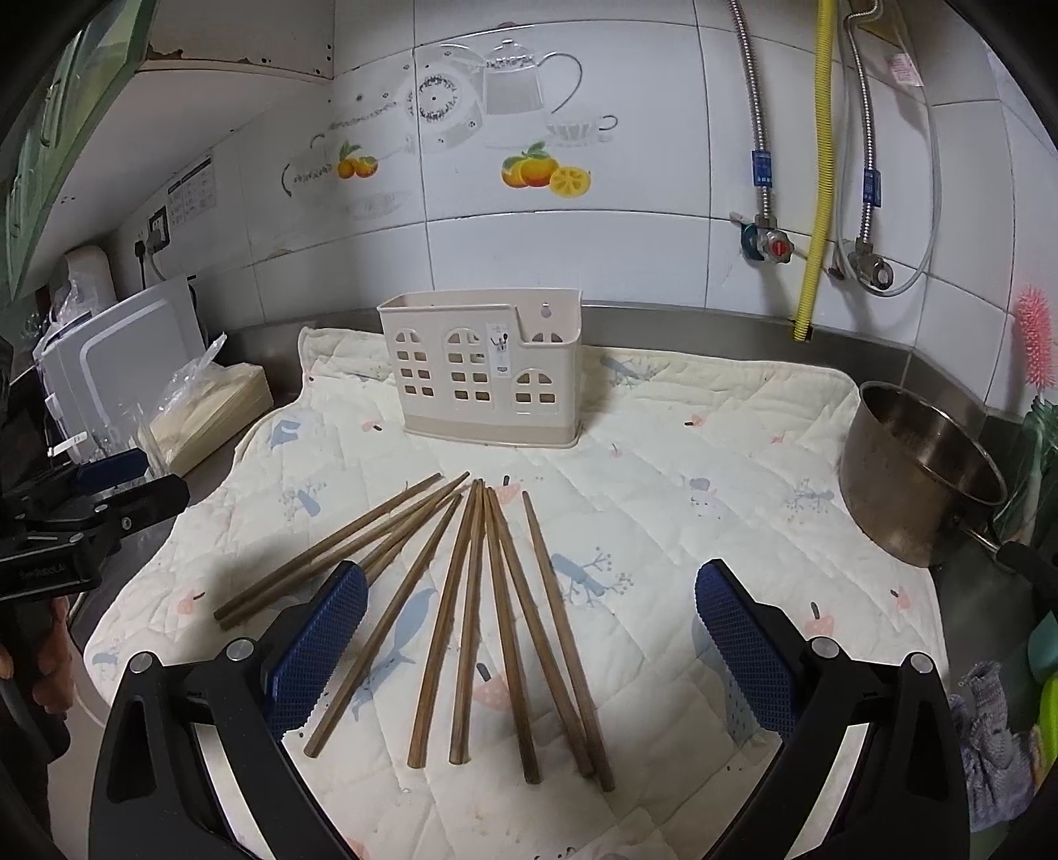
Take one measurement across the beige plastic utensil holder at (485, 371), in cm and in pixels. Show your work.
True span ≈ 15.8 cm
Opposite edges: (481, 289), (481, 443)
Span in pixels = 443 - 289 = 154 px
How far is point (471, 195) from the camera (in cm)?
40.4
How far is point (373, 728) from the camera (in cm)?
17.5
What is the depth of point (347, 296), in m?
0.51
